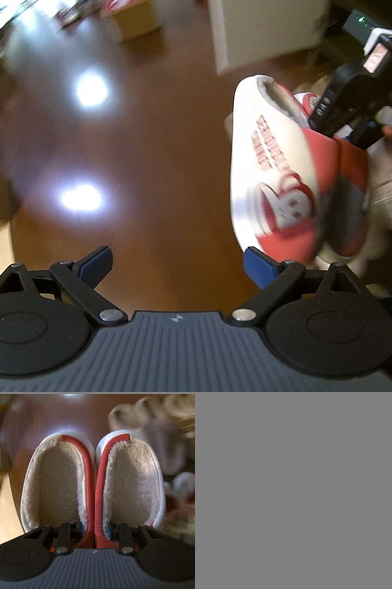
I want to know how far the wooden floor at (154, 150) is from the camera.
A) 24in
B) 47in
A) 24in
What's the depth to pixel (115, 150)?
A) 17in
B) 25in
B) 25in
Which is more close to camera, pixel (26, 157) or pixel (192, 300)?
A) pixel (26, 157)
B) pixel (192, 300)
B) pixel (192, 300)
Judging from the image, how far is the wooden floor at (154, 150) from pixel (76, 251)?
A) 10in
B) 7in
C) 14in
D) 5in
C) 14in
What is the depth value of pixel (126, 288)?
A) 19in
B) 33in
A) 19in
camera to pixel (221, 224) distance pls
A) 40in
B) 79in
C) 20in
C) 20in
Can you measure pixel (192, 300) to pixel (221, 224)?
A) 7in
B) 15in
A) 7in
